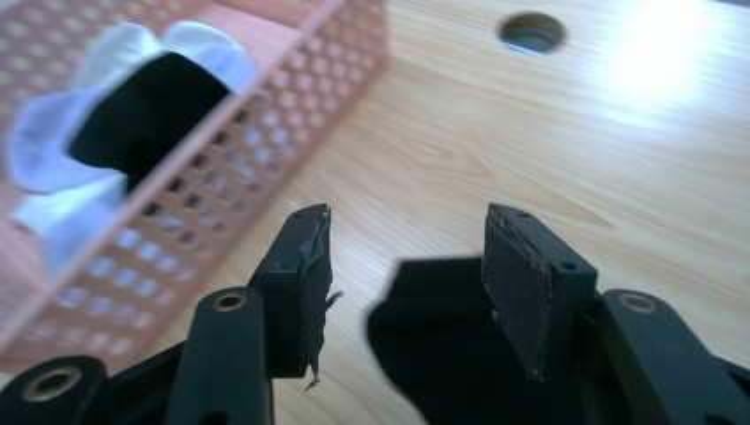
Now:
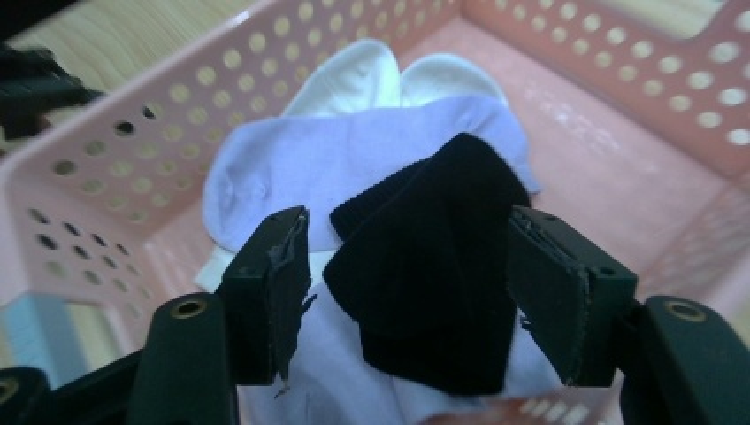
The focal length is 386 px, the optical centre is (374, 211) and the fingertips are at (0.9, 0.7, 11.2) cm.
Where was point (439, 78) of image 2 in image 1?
[190, 41]
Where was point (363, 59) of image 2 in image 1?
[128, 39]
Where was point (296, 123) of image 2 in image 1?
[83, 95]
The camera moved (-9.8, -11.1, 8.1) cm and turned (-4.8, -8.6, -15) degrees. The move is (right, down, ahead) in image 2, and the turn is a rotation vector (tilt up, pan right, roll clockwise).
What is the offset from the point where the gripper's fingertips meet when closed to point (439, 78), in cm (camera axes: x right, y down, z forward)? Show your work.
Match in image 1: (190, 41)
Lens distortion: small
With the camera's turn undone = (190, 41) rotated by (4.8, 8.6, 15) degrees = (303, -24)
Parallax in x = 303 - 439 = -136 px
Pixels from centre = 303 - 374 = -71 px
Depth = (focal length * move right - pixels from centre * move ahead) / parallax = (386 * (-9.8) - (-71) * 8.1) / (-136) = (-3782.8 - (-575.1)) / (-136) = -3207.7 / (-136) = 23.6 cm
Right of the camera = (x - centre x) * depth / focal length = (439 - 374) * 23.6 / 386 = 4.0 cm
Down from the camera = (y - centre y) * depth / focal length = (78 - 211) * 23.6 / 386 = -8.1 cm
From the fingertips = (right, down, depth) - fingertips = (4.0, -8.1, 23.6) - (0.9, 0.7, 11.2) = (3.1, -8.8, 12.4) cm
Between the fingers? no
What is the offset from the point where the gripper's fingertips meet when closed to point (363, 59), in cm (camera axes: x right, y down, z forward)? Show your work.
Match in image 1: (128, 39)
Lens distortion: small
With the camera's turn undone = (128, 39) rotated by (4.8, 8.6, 15) degrees = (247, -37)
Parallax in x = 247 - 363 = -116 px
Pixels from centre = 247 - 374 = -127 px
Depth = (focal length * move right - pixels from centre * move ahead) / parallax = (386 * (-9.8) - (-127) * 8.1) / (-116) = (-3782.8 - (-1028.7)) / (-116) = -2754.1 / (-116) = 23.7 cm
Right of the camera = (x - centre x) * depth / focal length = (363 - 374) * 23.7 / 386 = -0.7 cm
Down from the camera = (y - centre y) * depth / focal length = (59 - 211) * 23.7 / 386 = -9.3 cm
From the fingertips = (right, down, depth) - fingertips = (-0.7, -9.3, 23.7) - (0.9, 0.7, 11.2) = (-1.6, -10.0, 12.5) cm
Between the fingers? no
